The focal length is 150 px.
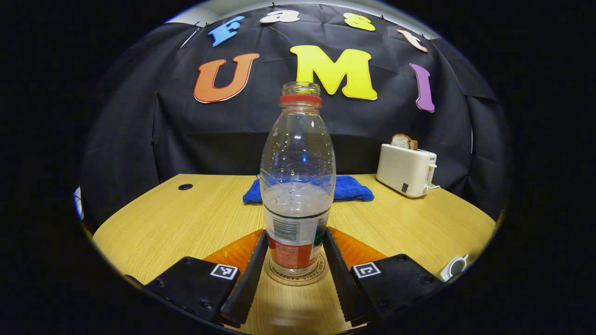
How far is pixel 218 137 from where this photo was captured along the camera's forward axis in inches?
19.29

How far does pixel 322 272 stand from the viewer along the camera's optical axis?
14.5cm

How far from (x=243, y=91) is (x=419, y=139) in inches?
33.72

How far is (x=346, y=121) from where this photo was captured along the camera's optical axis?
51.7 cm

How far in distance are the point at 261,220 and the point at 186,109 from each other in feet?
1.911

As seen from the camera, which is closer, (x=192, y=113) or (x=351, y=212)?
(x=351, y=212)

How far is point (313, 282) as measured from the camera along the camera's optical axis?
132 millimetres

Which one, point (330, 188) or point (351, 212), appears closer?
point (330, 188)

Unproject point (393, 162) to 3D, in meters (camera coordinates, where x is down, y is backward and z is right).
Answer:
(-0.033, -0.402, 0.306)

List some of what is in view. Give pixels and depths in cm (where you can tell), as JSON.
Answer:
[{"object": "teapot", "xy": [454, 266]}, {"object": "round coaster", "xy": [296, 280], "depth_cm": 13.3}, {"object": "clear water bottle", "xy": [297, 186]}]

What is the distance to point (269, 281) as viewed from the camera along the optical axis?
0.431 ft

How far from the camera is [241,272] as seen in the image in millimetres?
72

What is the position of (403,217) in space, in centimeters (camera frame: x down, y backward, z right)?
(11.7, -25.5, 23.6)

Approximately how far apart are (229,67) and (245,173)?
1.706 feet

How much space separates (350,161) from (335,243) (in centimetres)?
50.0

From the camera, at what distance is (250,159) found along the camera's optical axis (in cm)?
53.4

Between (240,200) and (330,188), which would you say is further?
(240,200)

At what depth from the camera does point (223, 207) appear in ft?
0.966
